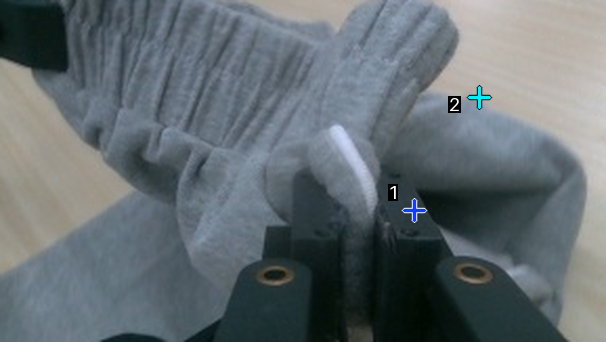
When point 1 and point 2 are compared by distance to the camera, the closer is point 1.
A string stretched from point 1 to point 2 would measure 23.3 cm.
